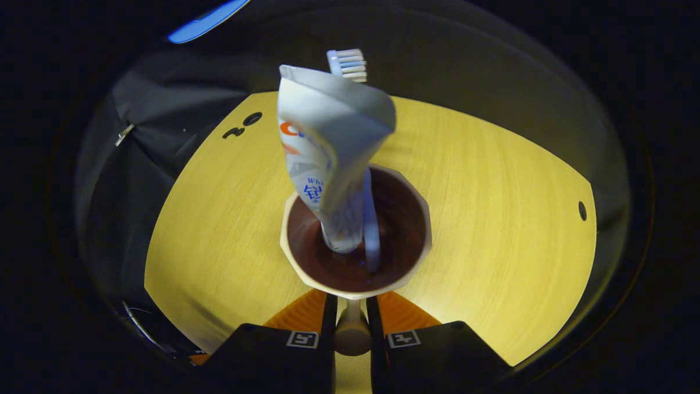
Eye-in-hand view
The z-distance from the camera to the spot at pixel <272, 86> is 38.5 cm.
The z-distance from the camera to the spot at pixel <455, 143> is 27.6 cm.
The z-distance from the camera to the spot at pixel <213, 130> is 38.7 cm.
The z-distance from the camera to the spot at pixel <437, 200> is 23.9 cm.
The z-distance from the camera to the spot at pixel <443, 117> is 30.4 cm.
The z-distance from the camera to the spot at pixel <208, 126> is 48.3 cm.
